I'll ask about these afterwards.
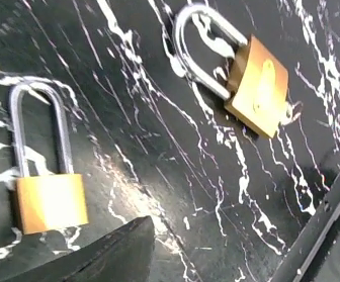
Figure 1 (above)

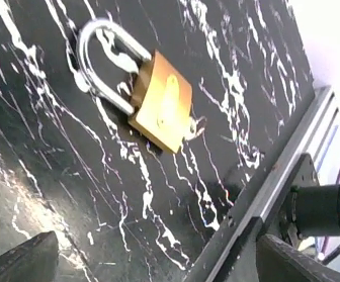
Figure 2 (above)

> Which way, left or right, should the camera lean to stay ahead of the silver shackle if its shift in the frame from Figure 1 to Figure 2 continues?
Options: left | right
left
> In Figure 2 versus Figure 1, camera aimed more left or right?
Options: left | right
right
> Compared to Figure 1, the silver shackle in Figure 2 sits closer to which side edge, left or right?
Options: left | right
left
